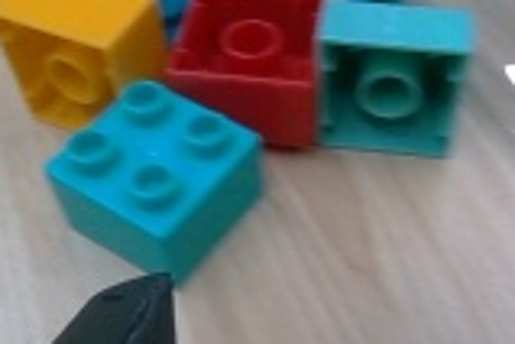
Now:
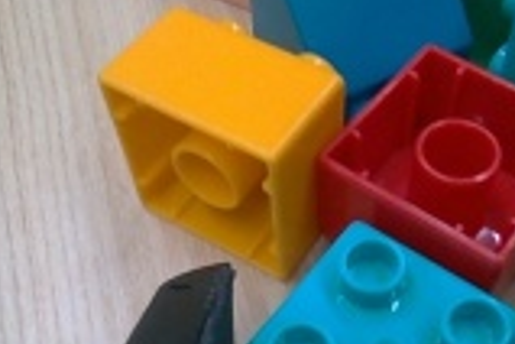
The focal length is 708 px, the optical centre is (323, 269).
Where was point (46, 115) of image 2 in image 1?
out of view
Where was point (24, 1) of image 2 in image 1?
out of view
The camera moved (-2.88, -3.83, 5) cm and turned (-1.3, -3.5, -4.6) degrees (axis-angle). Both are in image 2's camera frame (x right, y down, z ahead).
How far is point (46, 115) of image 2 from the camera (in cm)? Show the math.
Same point in image 1: out of view, so can't triangulate
Depth by eye ≈ 14.1 cm
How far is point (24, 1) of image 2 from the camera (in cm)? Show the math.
Same point in image 1: out of view, so can't triangulate
Depth by eye ≈ 15.9 cm
